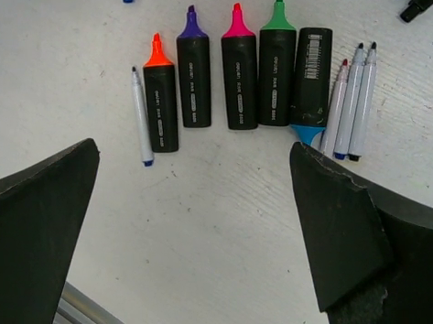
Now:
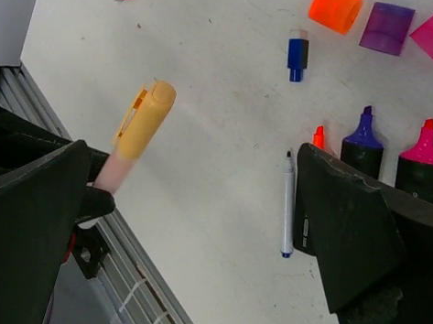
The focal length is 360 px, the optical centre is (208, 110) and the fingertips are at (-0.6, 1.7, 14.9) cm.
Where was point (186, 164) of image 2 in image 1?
[34, 116]
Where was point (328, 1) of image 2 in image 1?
out of view
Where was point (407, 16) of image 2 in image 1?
out of view
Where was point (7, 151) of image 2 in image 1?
out of view
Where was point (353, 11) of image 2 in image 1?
out of view
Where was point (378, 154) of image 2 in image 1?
[206, 40]
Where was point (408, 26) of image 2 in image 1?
out of view
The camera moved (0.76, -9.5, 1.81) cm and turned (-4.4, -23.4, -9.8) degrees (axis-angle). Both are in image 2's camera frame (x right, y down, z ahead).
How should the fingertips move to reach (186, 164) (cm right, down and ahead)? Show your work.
Same point in image 1: (34, 116)
Lens distortion: small
With the camera's turn undone = (34, 116) rotated by (4.4, 23.4, 9.8) degrees = (196, 74)
Parallax in y = 74 - 164 = -90 px
Pixels from centre = 74 - 110 = -36 px
Depth = (focal length * move down - pixels from centre * move ahead) / parallax = (360 * (-9.5) - (-36) * 1.81) / (-90) = (-3420 - (-65.16)) / (-90) = -3354.84 / (-90) = 37.3 cm
Right of the camera = (x - centre x) * depth / focal length = (186 - 208) * 37.3 / 360 = -2.3 cm
Down from the camera = (y - centre y) * depth / focal length = (164 - 110) * 37.3 / 360 = 5.6 cm
Offset = (right, down, depth) - fingertips = (-2.3, 5.6, 37.3) - (-0.6, 1.7, 14.9) = (-1.7, 3.9, 22.4) cm
Between the fingers? no
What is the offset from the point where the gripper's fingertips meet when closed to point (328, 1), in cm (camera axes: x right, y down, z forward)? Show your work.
Same point in image 1: out of view, so can't triangulate
Depth: about 25.7 cm
Right of the camera = (x - centre x) * depth / focal length = (328 - 208) * 25.7 / 360 = 8.6 cm
Down from the camera = (y - centre y) * depth / focal length = (1 - 110) * 25.7 / 360 = -7.8 cm
Offset = (right, down, depth) - fingertips = (8.6, -7.8, 25.7) - (-0.6, 1.7, 14.9) = (9.2, -9.5, 10.8) cm
Between the fingers? no
